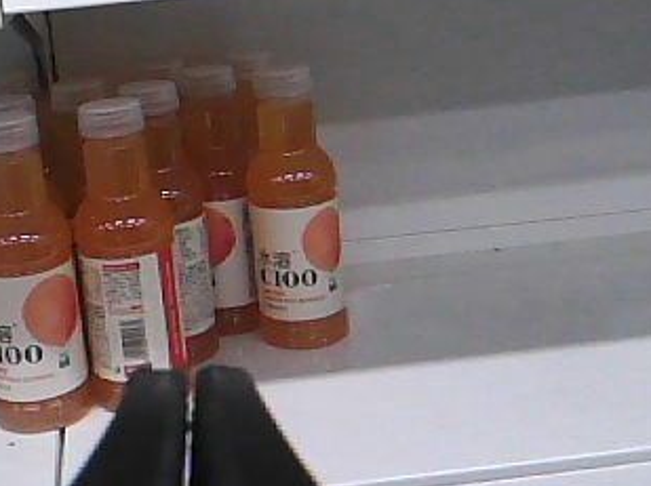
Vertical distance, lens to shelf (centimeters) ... 32
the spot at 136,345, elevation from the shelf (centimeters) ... 5
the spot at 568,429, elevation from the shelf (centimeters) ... 0
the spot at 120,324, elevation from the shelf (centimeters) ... 6
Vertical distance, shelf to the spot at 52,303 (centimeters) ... 8
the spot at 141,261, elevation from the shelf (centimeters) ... 10
